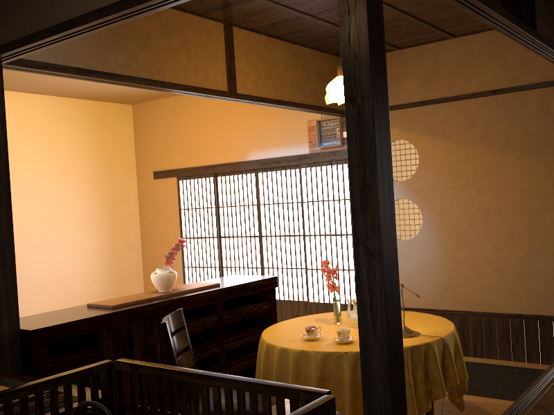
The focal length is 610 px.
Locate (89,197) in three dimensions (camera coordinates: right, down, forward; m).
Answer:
(-2.41, -0.13, 8.02)

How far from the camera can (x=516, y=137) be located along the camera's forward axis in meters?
5.41

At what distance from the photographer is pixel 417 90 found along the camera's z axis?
19.6 ft

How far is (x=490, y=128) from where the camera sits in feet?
18.2

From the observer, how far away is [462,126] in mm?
5720

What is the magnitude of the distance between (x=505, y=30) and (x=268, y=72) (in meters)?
2.44

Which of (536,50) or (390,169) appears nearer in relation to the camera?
(390,169)

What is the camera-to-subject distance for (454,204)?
19.0 ft

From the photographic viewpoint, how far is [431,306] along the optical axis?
5994 mm

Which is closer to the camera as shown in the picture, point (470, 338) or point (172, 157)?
point (470, 338)

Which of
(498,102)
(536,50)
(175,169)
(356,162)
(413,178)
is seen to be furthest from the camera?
(175,169)

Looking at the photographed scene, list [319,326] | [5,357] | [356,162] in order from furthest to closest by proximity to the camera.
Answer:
[319,326] → [5,357] → [356,162]

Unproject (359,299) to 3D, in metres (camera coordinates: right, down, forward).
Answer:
(0.27, 0.30, 1.99)

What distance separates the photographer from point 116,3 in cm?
267

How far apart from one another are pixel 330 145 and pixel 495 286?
226 cm

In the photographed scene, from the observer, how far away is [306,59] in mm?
5800

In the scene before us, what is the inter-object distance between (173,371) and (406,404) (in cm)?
97

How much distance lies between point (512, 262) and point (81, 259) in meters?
5.19

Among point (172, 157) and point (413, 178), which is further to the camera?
point (172, 157)

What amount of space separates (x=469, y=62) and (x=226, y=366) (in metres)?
3.50

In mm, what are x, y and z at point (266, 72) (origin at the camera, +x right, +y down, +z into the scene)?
(-91, -1163, 5311)

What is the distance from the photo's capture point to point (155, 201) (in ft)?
27.6

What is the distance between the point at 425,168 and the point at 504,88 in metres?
1.05
